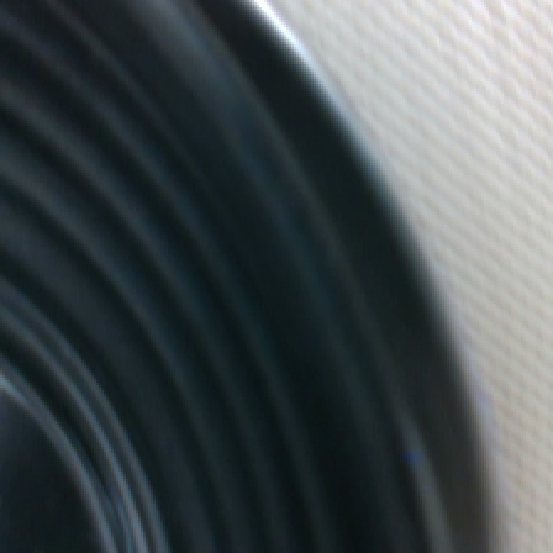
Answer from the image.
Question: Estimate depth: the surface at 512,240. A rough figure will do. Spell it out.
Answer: Ten centimetres.

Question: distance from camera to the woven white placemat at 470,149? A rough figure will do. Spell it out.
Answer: Nine centimetres.

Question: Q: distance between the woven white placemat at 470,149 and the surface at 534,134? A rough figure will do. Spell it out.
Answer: One centimetre.

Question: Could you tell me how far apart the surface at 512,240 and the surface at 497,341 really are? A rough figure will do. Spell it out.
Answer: One centimetre.

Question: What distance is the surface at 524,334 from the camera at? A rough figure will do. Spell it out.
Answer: Ten centimetres.

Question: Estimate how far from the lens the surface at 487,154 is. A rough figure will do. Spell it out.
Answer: Nine centimetres.

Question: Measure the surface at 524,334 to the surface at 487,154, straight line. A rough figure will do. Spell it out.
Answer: Two centimetres.

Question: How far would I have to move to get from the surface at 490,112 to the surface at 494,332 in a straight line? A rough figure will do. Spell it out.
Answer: Two centimetres.

